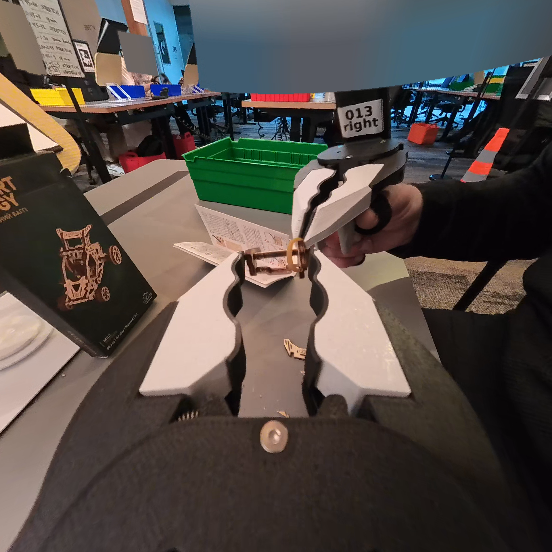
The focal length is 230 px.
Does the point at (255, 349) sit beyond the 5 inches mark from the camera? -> yes
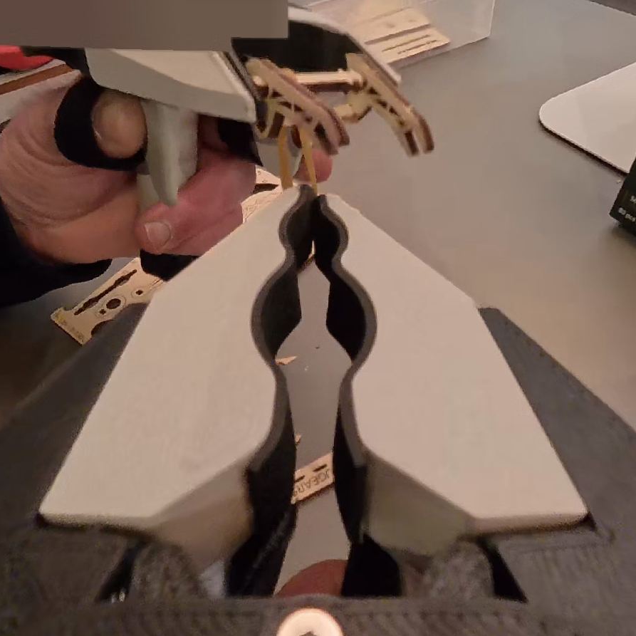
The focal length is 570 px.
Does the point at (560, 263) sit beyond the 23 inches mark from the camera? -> no
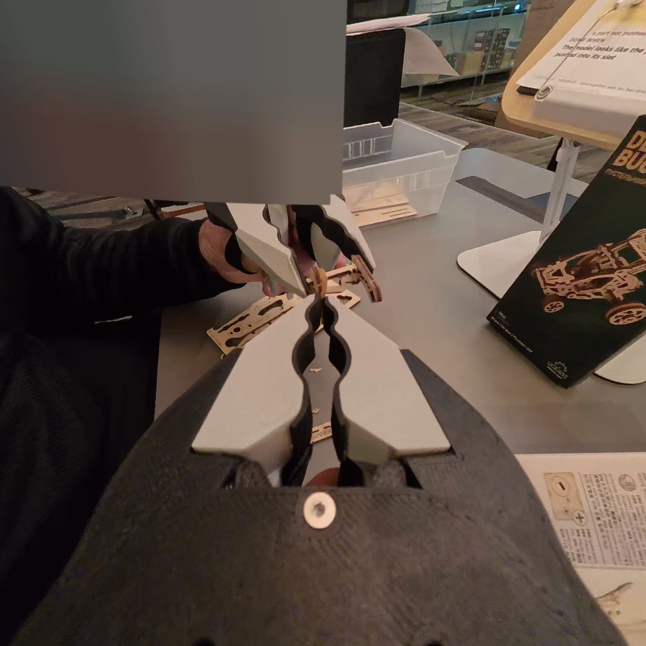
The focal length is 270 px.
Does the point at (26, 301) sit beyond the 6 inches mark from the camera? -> yes
